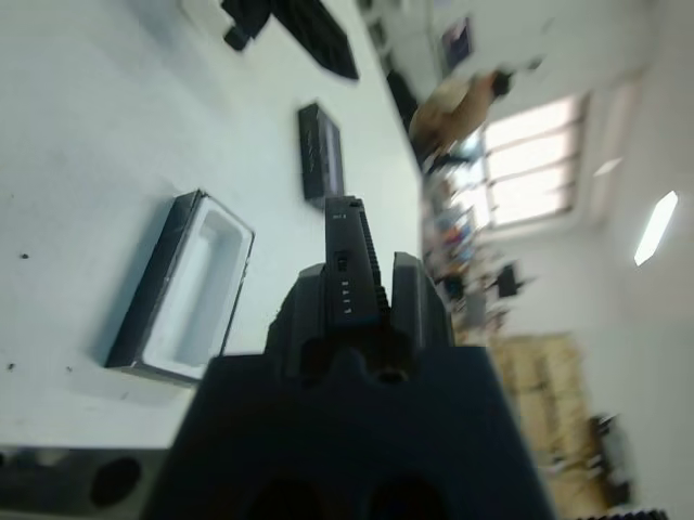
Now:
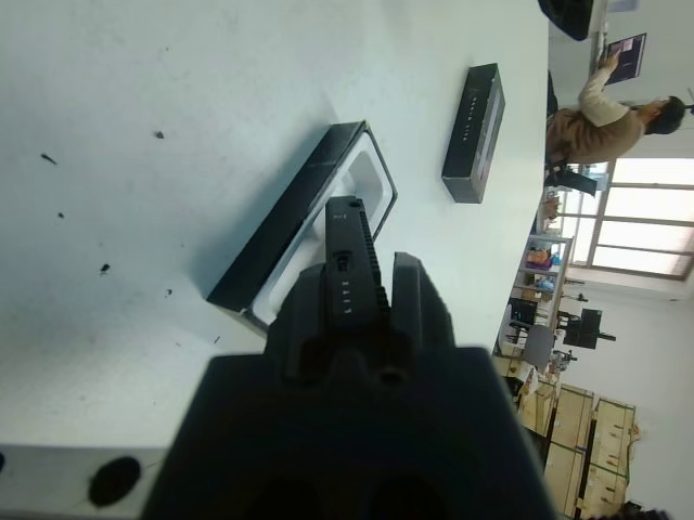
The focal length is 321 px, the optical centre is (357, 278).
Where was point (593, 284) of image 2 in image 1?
[502, 240]
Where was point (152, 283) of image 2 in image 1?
[54, 365]
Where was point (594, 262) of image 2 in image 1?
[497, 222]
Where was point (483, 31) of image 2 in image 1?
[301, 76]
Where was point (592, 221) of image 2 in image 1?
[483, 188]
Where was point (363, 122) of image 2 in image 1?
[198, 191]
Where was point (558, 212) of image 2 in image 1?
[454, 190]
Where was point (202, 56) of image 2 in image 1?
[42, 188]
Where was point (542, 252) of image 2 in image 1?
[451, 230]
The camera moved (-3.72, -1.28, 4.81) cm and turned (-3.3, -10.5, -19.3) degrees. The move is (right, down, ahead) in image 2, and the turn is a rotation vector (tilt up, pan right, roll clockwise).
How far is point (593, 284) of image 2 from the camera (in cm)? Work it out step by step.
Same point in image 1: (502, 240)
Lens distortion: small
With the camera's turn undone = (502, 240) rotated by (3.3, 10.5, 19.3) degrees = (588, 283)
Shift in x = 588 - 593 = -5 px, too small to triangulate
Depth by eye ≈ 472.9 cm
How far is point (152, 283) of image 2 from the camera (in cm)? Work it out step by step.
Same point in image 1: (54, 365)
Lens distortion: small
With the camera's turn undone = (54, 365) rotated by (3.3, 10.5, 19.3) degrees = (144, 255)
Shift in y = 255 - 283 = -28 px
Pixels from centre = 255 - 278 = -23 px
Depth = (focal length · move down - pixels from centre · move ahead) / shift = (321 · (-1.28) - (-23) · 4.81) / (-28) = (-410.88 - (-110.63)) / (-28) = -300.25 / (-28) = 10.7 cm
